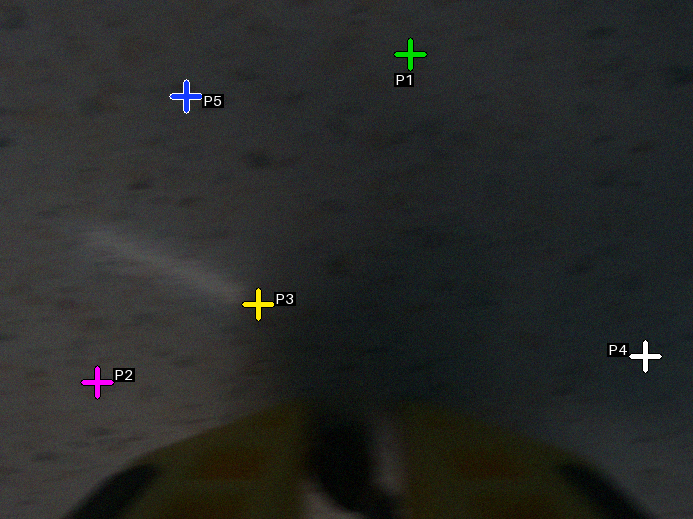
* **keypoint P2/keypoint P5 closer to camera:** keypoint P5
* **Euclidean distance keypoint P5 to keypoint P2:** 6.5 centimetres
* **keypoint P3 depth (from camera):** 8.4 centimetres
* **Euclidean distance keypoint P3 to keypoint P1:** 5.3 centimetres
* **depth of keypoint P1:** 6.8 centimetres
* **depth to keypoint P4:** 8.3 centimetres
